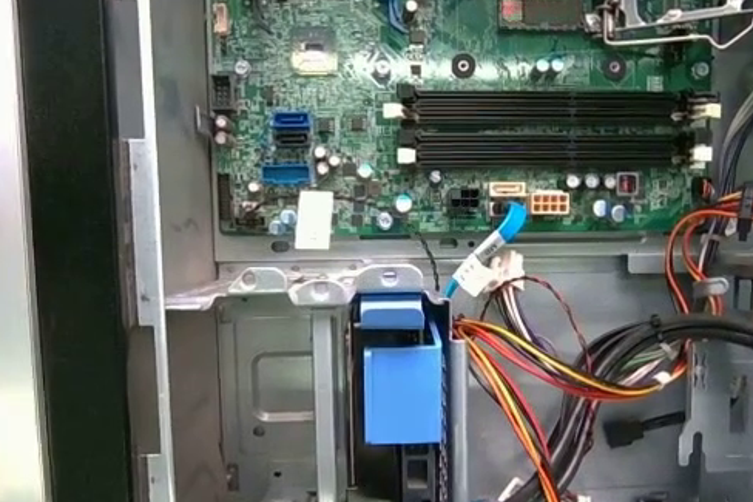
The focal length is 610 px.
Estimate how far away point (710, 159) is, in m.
0.285
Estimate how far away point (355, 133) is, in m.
0.293
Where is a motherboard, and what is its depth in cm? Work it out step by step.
Location: (414, 71)
Edge pixels: (210, 79), (710, 79)
Span in the image = 710 - 210 = 500 px
Actual span ≈ 24.3 cm
Depth = focal length × actual span / span in the image = 610 × 24.3 / 500 = 29.6 cm
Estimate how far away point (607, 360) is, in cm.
27.6
